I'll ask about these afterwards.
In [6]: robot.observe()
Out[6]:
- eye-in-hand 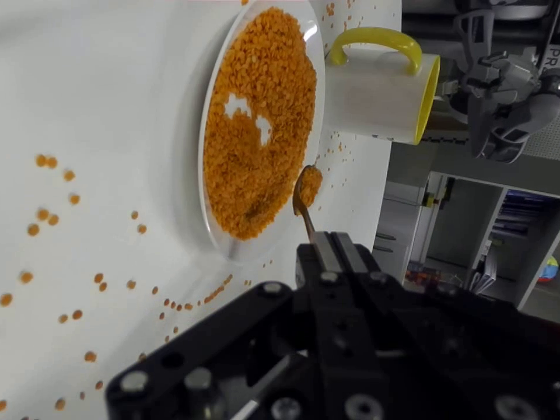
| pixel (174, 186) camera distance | 215 millimeters |
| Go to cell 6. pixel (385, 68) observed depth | 354 millimeters |
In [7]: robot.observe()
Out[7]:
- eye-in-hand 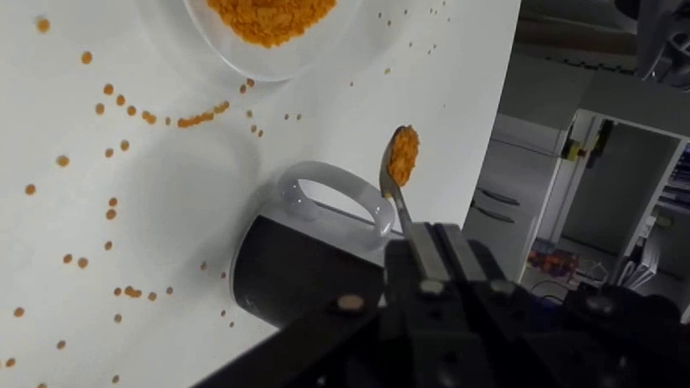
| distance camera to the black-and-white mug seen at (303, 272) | 327 millimeters |
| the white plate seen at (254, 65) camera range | 276 millimeters |
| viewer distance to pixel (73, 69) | 205 millimeters |
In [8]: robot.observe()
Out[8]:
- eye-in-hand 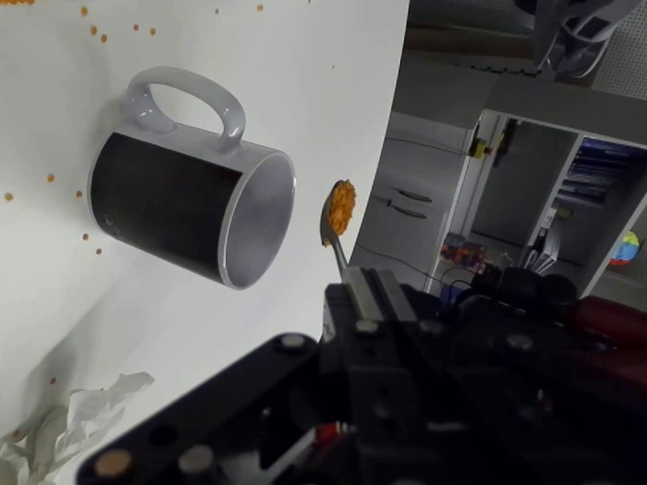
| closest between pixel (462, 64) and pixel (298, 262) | pixel (298, 262) |
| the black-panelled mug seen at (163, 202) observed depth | 278 millimeters |
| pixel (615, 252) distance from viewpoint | 2638 millimeters |
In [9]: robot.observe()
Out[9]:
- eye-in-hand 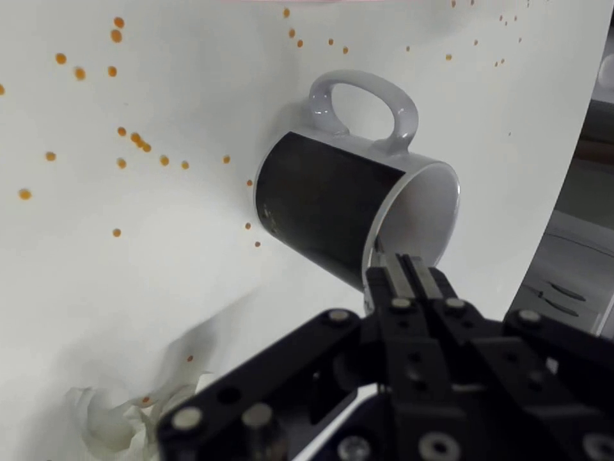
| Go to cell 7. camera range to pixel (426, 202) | 724 millimeters |
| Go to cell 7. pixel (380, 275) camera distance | 315 millimeters |
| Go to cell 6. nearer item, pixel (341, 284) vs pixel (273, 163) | pixel (341, 284) |
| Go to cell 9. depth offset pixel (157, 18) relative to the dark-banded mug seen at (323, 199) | -36 millimeters |
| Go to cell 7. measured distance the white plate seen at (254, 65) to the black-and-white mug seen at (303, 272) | 121 millimeters |
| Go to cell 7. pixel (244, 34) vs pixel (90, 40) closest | pixel (90, 40) |
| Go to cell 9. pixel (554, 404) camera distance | 81 millimeters |
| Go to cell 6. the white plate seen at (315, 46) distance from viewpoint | 306 millimeters |
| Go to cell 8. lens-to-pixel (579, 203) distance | 2647 millimeters |
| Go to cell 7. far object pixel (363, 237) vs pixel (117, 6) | pixel (363, 237) |
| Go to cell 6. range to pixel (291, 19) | 267 millimeters |
